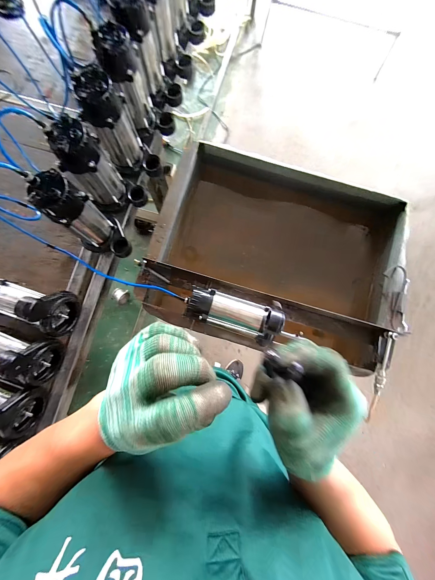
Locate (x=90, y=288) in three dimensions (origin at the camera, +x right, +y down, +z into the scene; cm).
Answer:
(-37.6, -0.2, 65.9)

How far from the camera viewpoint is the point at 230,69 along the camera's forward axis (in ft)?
5.680

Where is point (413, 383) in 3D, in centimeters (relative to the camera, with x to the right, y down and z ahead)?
(116.4, 56.6, 137.4)

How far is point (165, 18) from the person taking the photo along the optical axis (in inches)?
27.14

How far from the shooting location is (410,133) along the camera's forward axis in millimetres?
1620

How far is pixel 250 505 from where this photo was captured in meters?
0.207

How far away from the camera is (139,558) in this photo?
0.151 m

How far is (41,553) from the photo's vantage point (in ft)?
0.506

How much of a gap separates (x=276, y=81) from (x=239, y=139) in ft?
1.915

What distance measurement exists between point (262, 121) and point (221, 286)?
1498mm

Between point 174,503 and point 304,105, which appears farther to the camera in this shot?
point 304,105

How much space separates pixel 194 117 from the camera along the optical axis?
1.661 metres

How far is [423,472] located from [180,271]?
5.979 feet

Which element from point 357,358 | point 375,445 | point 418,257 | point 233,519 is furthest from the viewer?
point 418,257

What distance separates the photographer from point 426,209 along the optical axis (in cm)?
152.6

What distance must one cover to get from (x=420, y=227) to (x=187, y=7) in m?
1.672

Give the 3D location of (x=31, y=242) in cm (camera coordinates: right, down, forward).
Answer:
(-57.0, -14.3, 68.5)

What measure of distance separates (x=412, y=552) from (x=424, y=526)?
187mm

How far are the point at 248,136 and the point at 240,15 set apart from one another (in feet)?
2.530

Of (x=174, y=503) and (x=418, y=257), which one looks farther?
(x=418, y=257)

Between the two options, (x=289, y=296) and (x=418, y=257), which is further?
(x=418, y=257)

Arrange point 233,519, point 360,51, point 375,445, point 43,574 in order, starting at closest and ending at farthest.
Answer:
point 43,574
point 233,519
point 375,445
point 360,51

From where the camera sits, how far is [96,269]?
0.678 meters
